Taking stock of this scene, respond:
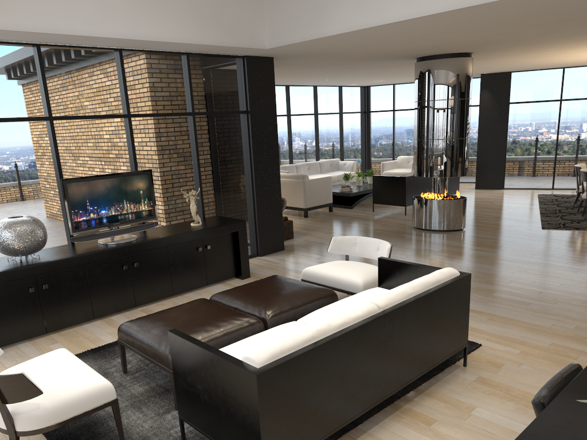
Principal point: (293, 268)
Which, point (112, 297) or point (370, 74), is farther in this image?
point (370, 74)

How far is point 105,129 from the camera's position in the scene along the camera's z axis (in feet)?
18.5

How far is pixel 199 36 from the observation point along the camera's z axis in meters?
5.51

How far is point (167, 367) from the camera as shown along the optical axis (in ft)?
11.2

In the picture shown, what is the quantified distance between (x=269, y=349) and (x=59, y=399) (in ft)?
4.32

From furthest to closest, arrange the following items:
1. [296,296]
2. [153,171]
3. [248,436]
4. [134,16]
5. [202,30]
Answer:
[153,171]
[202,30]
[134,16]
[296,296]
[248,436]

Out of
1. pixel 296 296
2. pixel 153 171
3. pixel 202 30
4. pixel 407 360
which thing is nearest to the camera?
pixel 407 360

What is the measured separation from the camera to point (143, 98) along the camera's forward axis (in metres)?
5.87

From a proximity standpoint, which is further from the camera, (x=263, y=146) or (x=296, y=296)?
(x=263, y=146)

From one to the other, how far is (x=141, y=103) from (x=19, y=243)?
2222 millimetres

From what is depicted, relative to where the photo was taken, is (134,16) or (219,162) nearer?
(134,16)

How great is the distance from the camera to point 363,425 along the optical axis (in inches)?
126

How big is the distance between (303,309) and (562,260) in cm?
409

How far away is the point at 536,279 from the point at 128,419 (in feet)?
15.3

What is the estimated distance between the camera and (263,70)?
686 centimetres

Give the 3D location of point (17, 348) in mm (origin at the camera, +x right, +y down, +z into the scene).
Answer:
(-2540, 733, 4657)

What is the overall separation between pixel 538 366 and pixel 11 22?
5123 millimetres

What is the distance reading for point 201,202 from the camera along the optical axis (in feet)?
21.6

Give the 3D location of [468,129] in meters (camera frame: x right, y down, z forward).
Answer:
(2.73, -2.17, 7.93)

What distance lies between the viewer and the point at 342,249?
5.39 meters

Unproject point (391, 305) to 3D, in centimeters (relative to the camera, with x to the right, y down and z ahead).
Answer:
(61, 23, 313)

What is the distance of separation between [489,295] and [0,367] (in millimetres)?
4703

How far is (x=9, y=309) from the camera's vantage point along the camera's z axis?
15.1 feet
